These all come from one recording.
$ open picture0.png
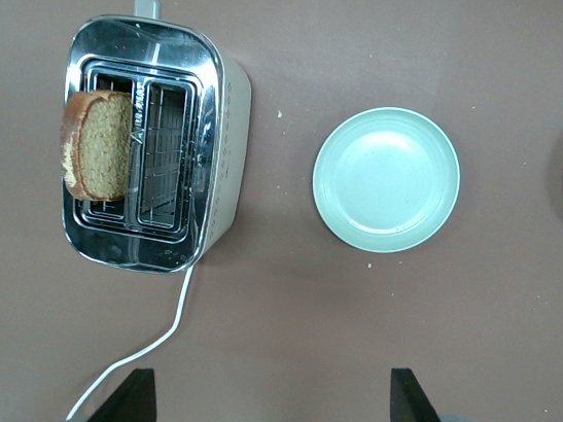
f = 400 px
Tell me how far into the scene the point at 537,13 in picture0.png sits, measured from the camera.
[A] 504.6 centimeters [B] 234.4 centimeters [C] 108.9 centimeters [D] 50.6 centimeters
D

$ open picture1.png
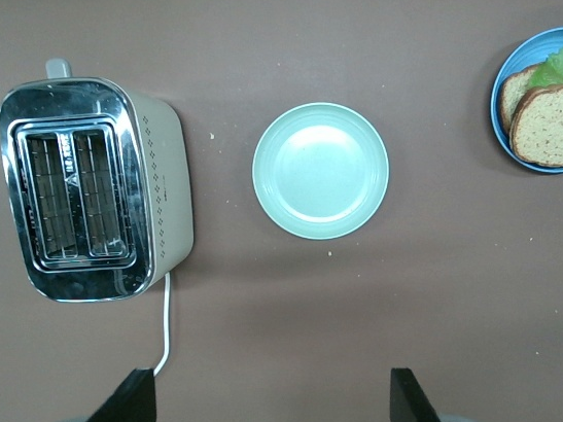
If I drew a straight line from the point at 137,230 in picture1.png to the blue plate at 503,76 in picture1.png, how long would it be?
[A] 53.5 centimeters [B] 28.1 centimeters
A

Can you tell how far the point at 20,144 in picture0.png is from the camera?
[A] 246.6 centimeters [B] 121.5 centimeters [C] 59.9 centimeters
C

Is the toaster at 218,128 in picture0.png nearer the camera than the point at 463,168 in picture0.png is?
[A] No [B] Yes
B

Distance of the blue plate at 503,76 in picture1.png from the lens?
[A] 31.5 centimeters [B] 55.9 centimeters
B

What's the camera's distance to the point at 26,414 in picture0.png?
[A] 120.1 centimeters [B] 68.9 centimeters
B

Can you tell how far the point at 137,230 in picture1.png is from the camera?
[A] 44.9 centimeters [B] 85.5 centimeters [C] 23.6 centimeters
A

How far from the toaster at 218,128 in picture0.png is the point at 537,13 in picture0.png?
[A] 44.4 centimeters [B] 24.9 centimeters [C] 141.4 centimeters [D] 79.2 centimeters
A

